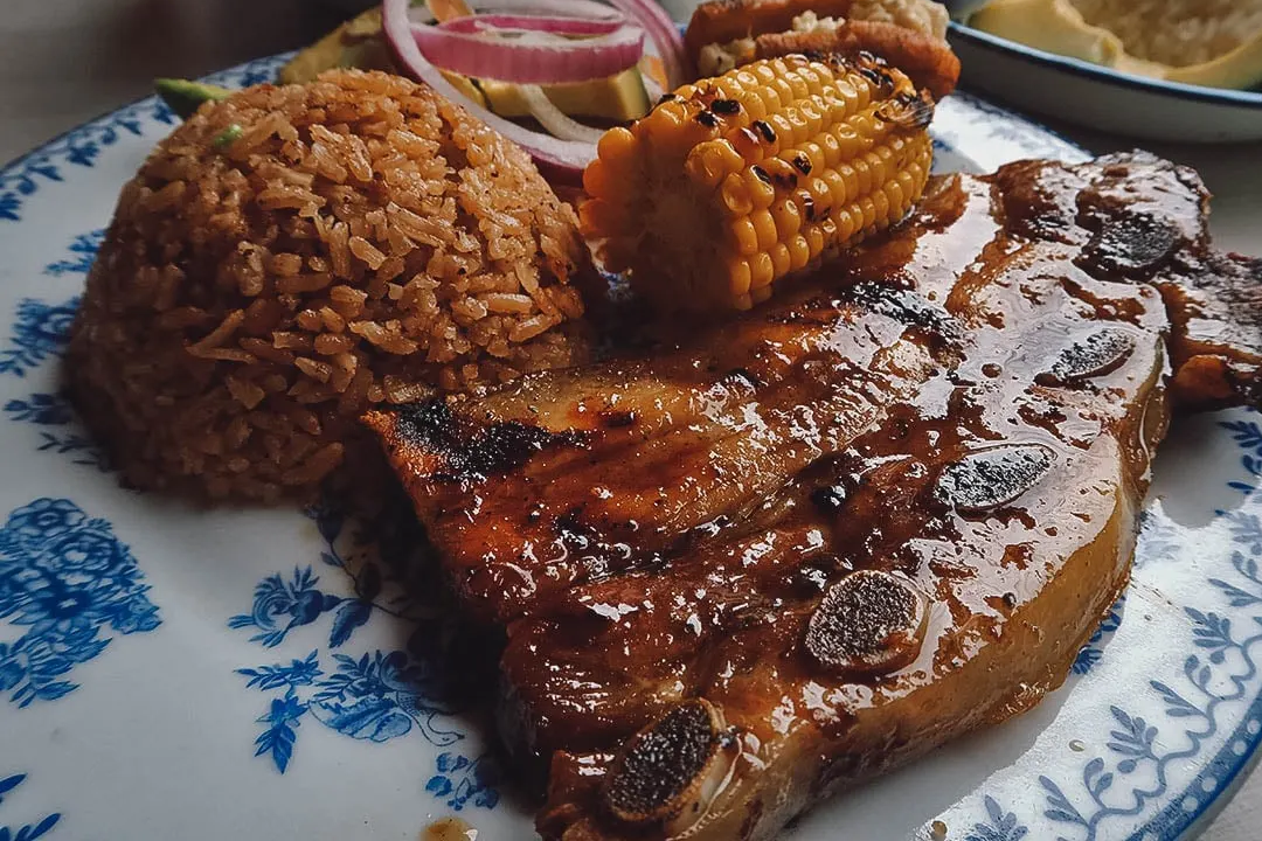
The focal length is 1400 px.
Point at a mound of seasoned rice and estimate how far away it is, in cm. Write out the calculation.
Location: (314, 283)
Endpoints: (70, 387), (541, 181)
Size in pixels = sqrt((541 - 70)^2 + (387 - 181)^2) = 514 px
Physical size: about 9.7 cm
Distance = focal length * physical size / size in pixels = 1400 * 9.7 / 514 = 26.4 cm
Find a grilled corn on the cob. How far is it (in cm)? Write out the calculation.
Location: (757, 178)
Endpoints: (595, 242), (931, 104)
Size in pixels = sqrt((931 - 595)^2 + (242 - 104)^2) = 363 px
Physical size: about 7.1 cm
Distance = focal length * physical size / size in pixels = 1400 * 7.1 / 363 = 27.4 cm
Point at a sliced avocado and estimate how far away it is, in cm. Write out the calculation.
Location: (566, 96)
Endpoints: (444, 76), (651, 103)
Size in pixels = sqrt((651 - 444)^2 + (103 - 76)^2) = 209 px
Physical size: about 5.0 cm
Distance = focal length * physical size / size in pixels = 1400 * 5.0 / 209 = 33.5 cm
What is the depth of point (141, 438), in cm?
26.1
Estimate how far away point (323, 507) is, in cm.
26.0
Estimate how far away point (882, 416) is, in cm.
24.7
